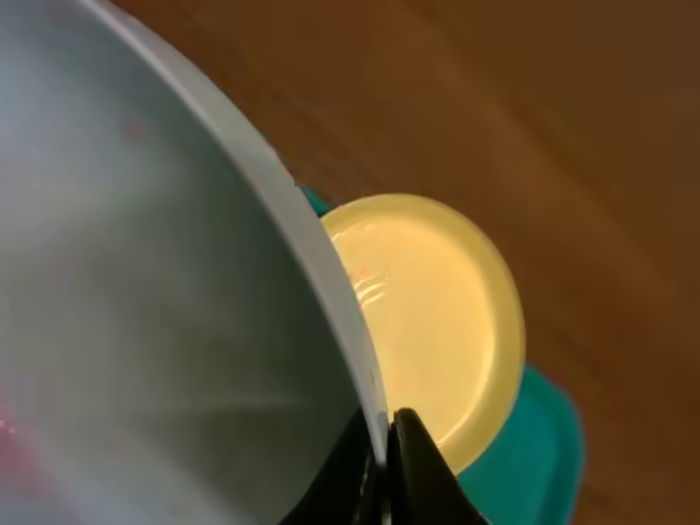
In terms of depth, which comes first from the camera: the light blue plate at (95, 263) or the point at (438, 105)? The light blue plate at (95, 263).
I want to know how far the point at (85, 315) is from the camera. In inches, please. 5.3in.
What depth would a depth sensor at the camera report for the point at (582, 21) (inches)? 15.1in.
